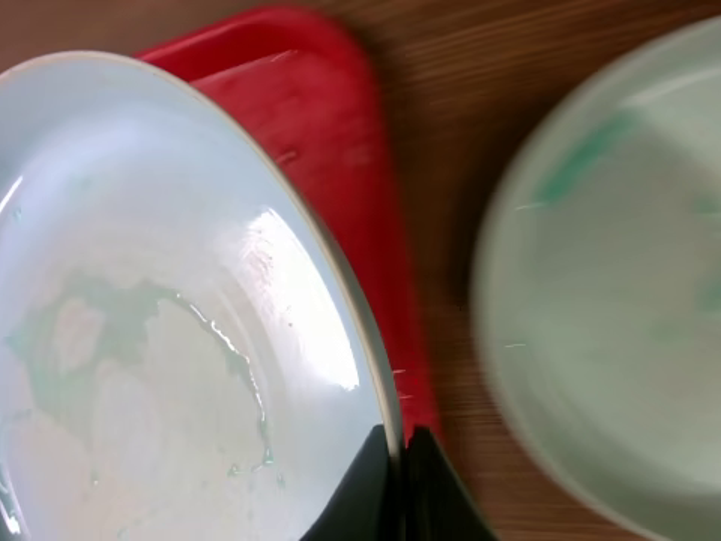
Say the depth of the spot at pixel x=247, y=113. It's roughly 23.0 cm from the lens.
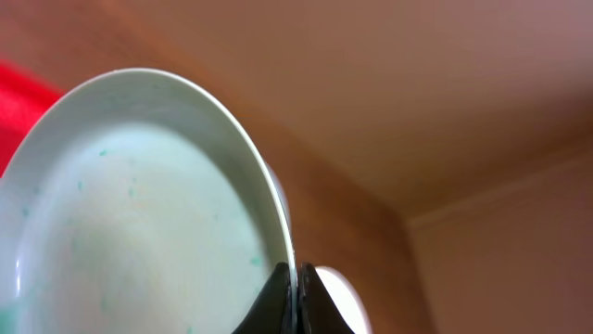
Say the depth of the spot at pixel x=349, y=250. It's roughly 59.0 cm from the lens.
